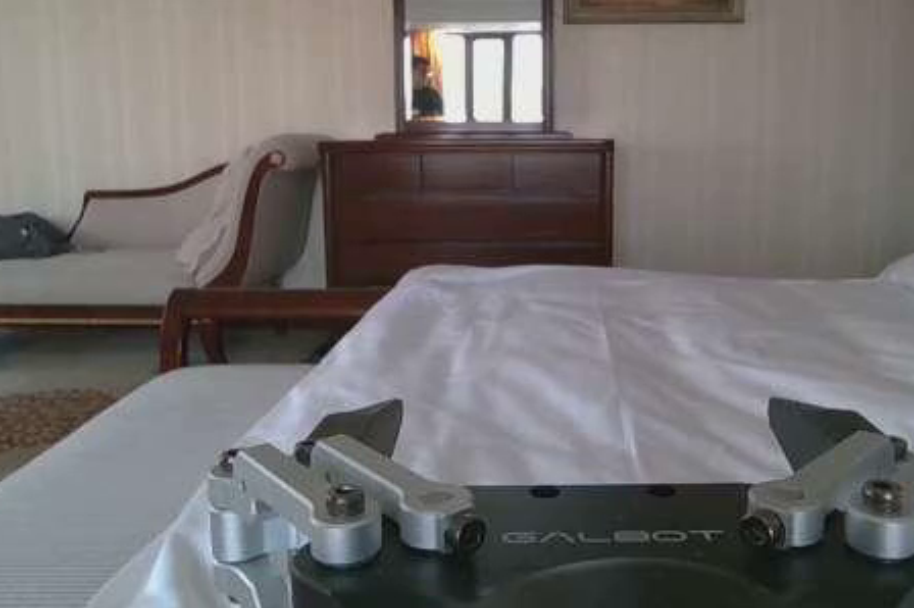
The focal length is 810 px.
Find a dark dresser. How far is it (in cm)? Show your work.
Pixel: (468, 205)
Edge pixels: (323, 211), (612, 195)
Span in pixels = √((612 − 323)² + (211 − 195)²) = 289 px
Physical span ≈ 113.0 cm
Distance = focal length × physical span / span in pixels = 810 × 113.0 / 289 = 316.7 cm
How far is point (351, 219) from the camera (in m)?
3.14
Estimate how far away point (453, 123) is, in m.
3.55
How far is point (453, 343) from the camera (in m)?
1.18
